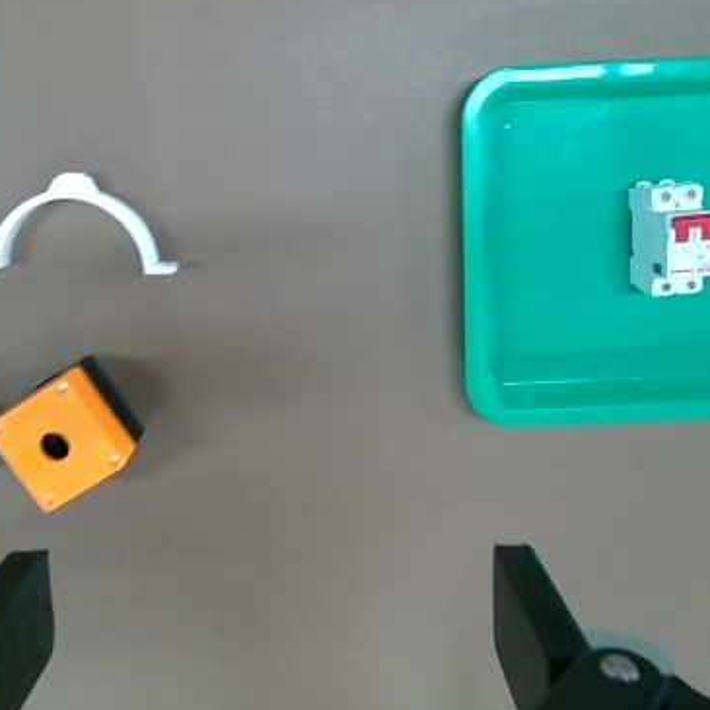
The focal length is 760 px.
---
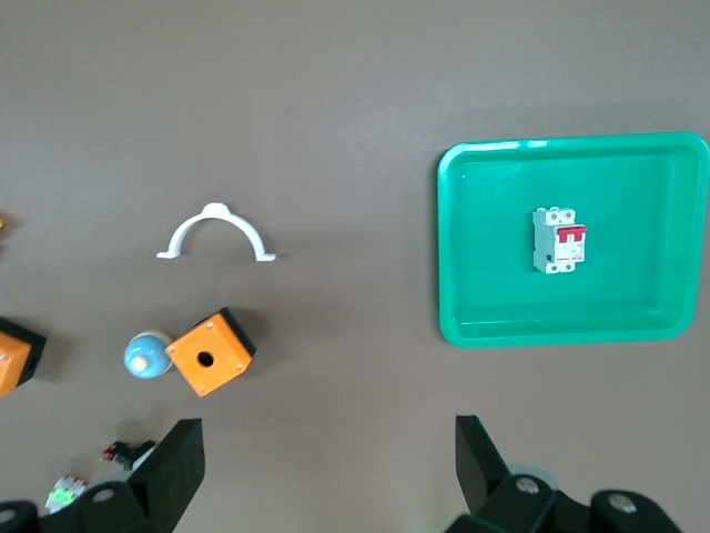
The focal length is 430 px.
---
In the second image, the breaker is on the right.
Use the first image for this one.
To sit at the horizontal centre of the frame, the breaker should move left.
